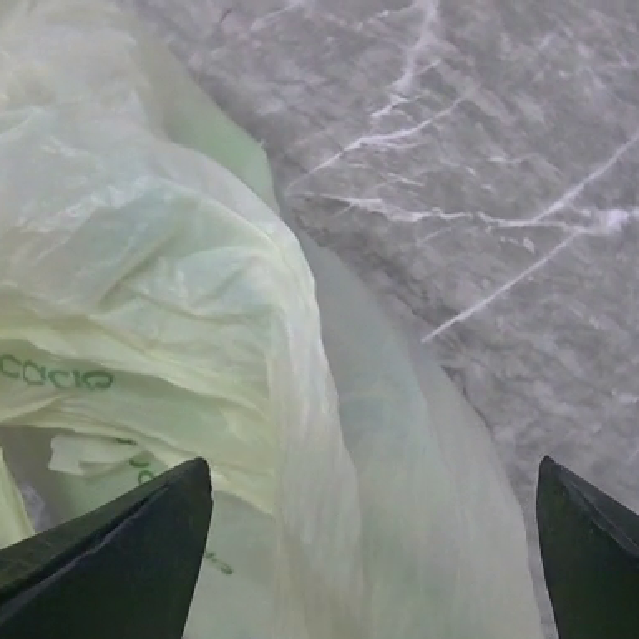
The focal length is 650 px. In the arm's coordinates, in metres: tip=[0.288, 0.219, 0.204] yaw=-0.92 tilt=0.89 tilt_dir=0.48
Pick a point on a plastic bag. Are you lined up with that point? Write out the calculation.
Plastic bag: pixel (83, 281)
Spot straight below the gripper: (311, 429)
Offset right in the picture ≈ -0.069 m
Offset up in the picture ≈ 0.048 m
Picture right, in the arm's axes = (cos(yaw), sin(yaw)) = (cos(-0.92), sin(-0.92)) = (0.606, -0.796)
Picture up, in the arm's axes = (-sin(yaw), cos(yaw)) = (0.796, 0.606)
Move = offset right × picture right + offset up × picture up = -0.069 × (0.606, -0.796) + 0.048 × (0.796, 0.606) = (-0.004, 0.084) m
Goal = tip + move = (0.288, 0.219) + (-0.004, 0.084) = (0.284, 0.303) m
Length of the move = √((-0.004)² + 0.084²) = 0.084 m
Lined up (within 0.02 m)? 0.084 ≥ 0.02, so no
